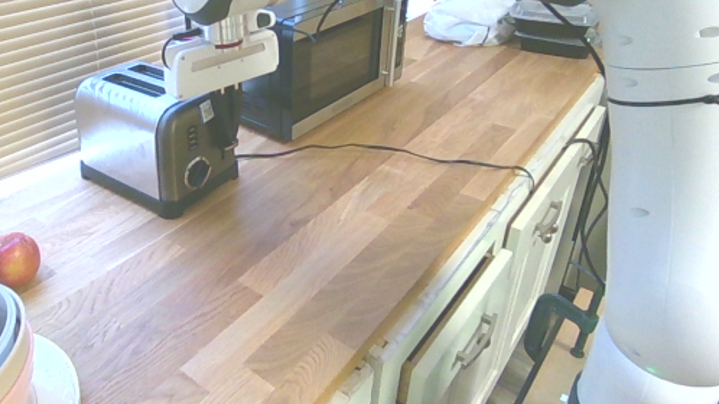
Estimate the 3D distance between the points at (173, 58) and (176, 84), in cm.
3.7
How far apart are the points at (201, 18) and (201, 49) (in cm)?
13.5
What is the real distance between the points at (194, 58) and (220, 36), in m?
0.049
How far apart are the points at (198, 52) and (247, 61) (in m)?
0.095
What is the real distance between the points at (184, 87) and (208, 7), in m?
0.177
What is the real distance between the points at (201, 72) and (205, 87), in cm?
2.4
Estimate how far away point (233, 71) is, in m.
0.895
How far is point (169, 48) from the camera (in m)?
0.825
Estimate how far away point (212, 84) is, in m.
0.876
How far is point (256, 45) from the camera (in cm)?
91.5
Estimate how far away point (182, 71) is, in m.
0.833
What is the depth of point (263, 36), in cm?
90.9
